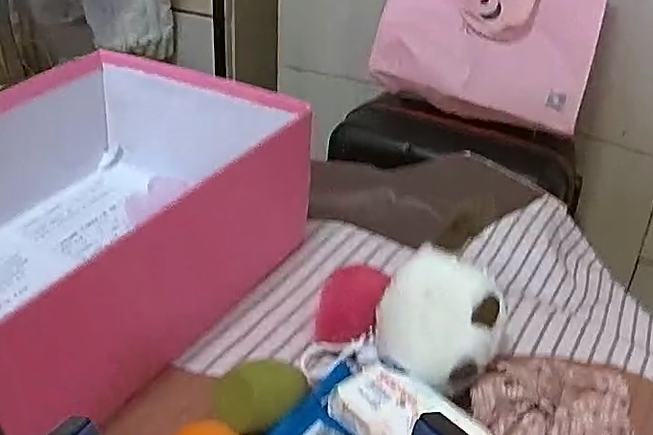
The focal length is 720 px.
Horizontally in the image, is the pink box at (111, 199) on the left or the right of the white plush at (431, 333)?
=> Left
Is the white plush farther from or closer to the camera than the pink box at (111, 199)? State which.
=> Closer
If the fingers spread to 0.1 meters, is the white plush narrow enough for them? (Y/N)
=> Y
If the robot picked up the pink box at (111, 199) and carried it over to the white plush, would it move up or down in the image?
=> Down
